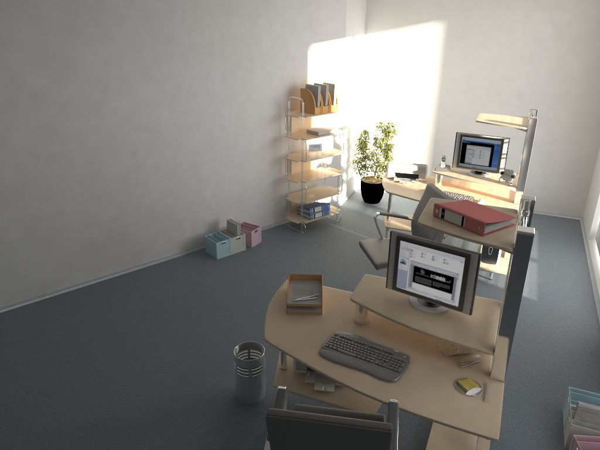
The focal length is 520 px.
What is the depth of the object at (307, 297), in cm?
326.7
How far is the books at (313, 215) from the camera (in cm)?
635.6
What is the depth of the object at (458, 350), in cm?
287.5
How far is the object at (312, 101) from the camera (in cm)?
581.1
